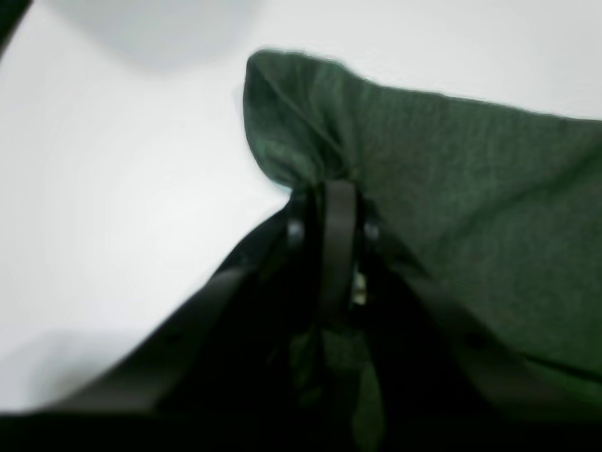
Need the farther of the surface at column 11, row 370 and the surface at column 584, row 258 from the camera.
the surface at column 584, row 258

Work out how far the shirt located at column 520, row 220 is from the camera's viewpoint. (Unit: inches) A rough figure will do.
approximately 5 inches

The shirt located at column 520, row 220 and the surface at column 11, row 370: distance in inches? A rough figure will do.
approximately 7 inches

